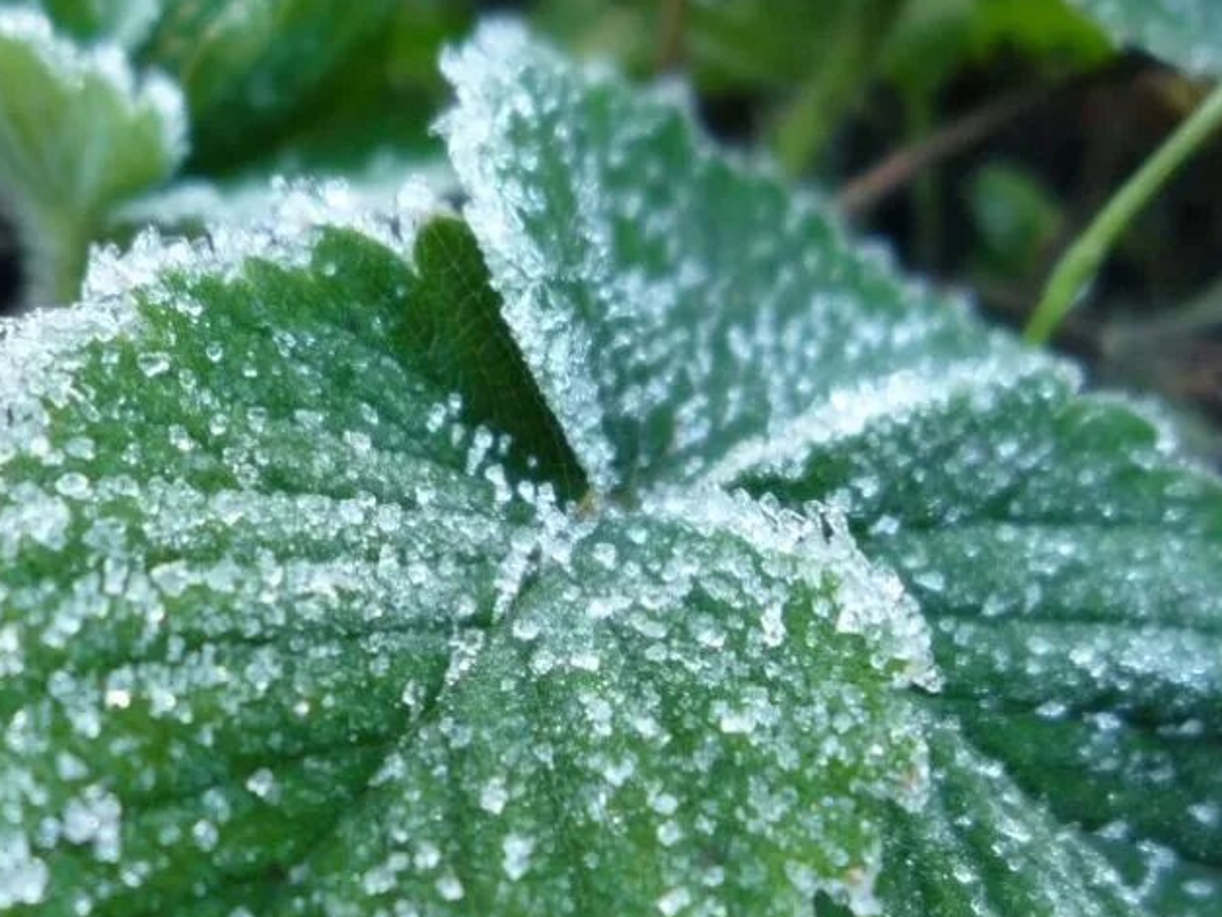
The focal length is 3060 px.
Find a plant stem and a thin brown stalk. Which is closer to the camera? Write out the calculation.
Plant stem: pixel (1213, 123), depth ≈ 20.2 cm
Thin brown stalk: pixel (936, 148), depth ≈ 24.4 cm
Depths: 20.2 < 24.4
Answer: plant stem
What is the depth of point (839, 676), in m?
0.151
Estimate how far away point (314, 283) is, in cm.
15.7
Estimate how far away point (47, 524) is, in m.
0.144
